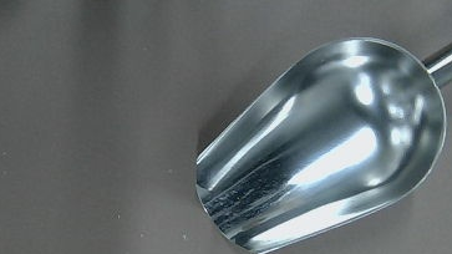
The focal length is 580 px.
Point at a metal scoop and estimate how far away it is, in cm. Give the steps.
Location: (344, 135)
Opposite edges: (353, 38), (441, 148)
Size in pixels = sqrt((441 - 353)**2 + (148 - 38)**2) = 141 px
Physical size ~ 7.8 cm
Distance from the camera = focal length * physical size / size in pixels = 580 * 7.8 / 141 = 32.1 cm
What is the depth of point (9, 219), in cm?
36.6
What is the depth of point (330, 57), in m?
0.32
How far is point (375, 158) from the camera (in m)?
0.33
